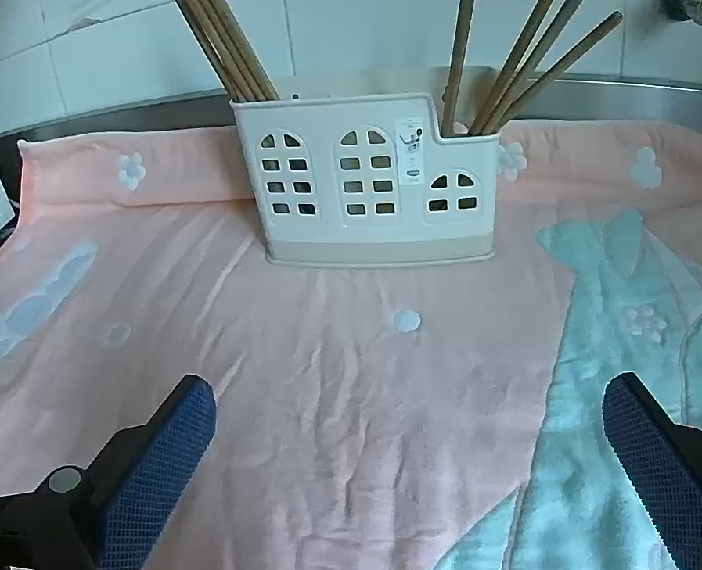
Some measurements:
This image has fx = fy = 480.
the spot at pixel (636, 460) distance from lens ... 0.08 m
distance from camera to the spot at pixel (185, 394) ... 0.10 m
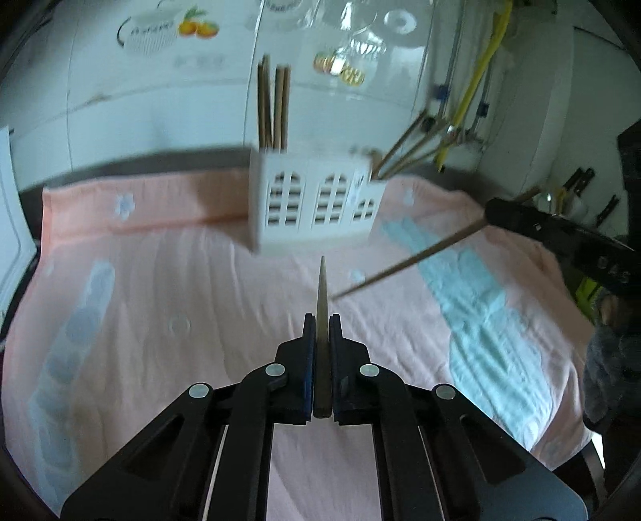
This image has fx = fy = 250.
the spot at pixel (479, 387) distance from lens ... 0.21 m
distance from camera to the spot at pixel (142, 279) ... 0.25 m
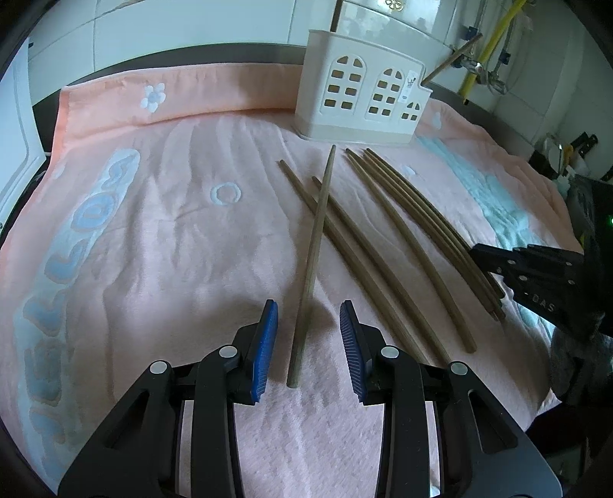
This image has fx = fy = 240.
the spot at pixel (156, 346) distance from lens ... 0.10 m
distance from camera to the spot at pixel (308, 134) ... 0.27 m
